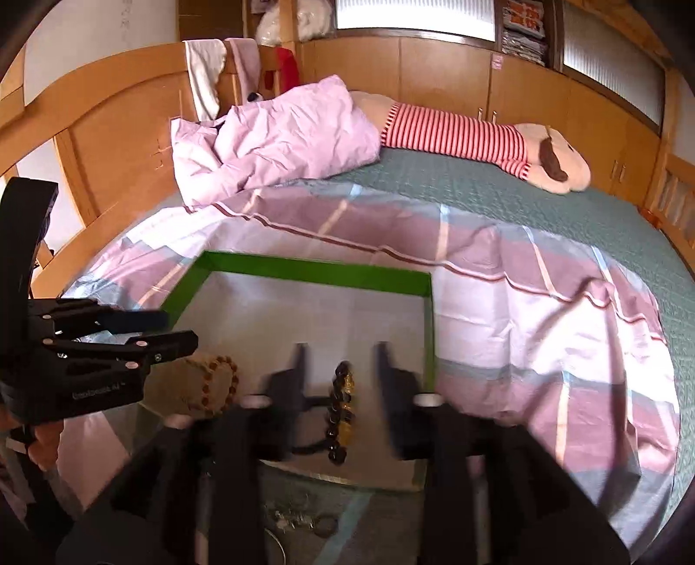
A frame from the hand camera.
- farther from lens, pixel (x=505, y=169) or pixel (x=435, y=236): pixel (x=505, y=169)
- foreground pick, pixel (x=281, y=158) vs pixel (x=449, y=249): pixel (x=449, y=249)
- depth to pixel (x=434, y=274) (centimeters): 35.8
